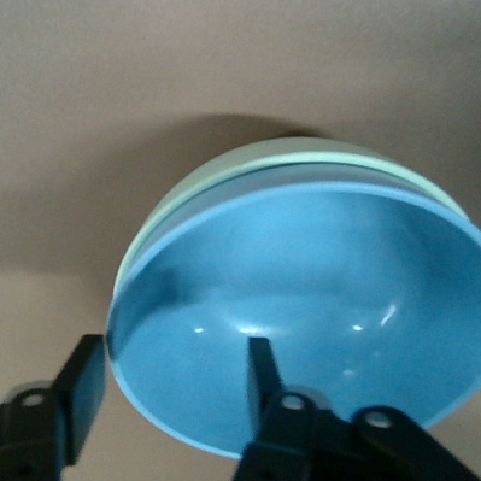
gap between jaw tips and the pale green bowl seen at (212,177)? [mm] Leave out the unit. 73
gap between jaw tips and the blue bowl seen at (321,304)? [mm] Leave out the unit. 75
